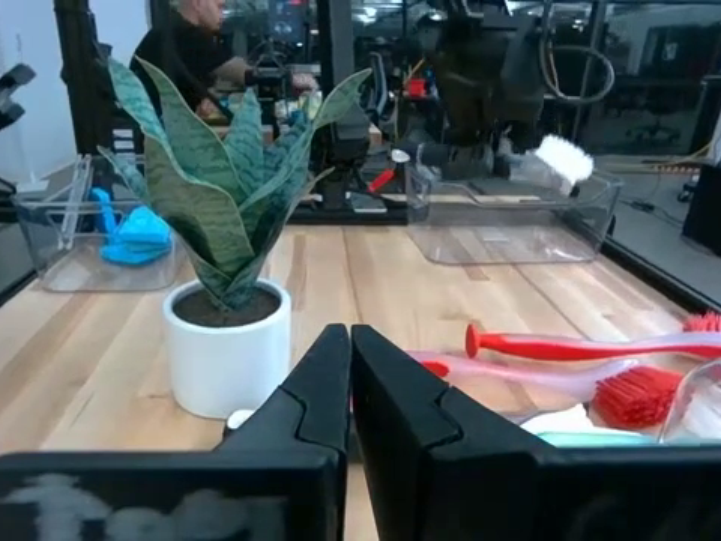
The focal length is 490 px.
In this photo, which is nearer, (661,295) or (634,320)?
(634,320)

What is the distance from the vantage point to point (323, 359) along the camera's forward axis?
8.5 centimetres

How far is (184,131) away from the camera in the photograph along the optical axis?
0.28 m

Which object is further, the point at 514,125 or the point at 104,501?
the point at 514,125

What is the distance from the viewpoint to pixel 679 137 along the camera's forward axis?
462.6 centimetres

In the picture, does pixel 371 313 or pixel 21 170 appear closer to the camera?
pixel 371 313

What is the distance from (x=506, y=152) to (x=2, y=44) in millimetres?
4079

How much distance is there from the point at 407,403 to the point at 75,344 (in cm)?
44.1

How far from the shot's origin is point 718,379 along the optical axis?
24.7 cm

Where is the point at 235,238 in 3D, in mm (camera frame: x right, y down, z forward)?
(-78, -20, 298)

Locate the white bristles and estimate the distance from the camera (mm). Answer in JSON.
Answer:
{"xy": [565, 158], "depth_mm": 614}

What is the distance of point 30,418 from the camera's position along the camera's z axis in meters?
0.33

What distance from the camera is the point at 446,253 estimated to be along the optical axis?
2.088 feet

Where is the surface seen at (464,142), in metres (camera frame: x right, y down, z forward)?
(0.121, -0.151, 0.589)

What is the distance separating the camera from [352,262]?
0.63m

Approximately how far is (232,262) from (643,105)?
526.4 centimetres

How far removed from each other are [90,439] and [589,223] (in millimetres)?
601

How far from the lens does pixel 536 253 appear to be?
0.65 meters
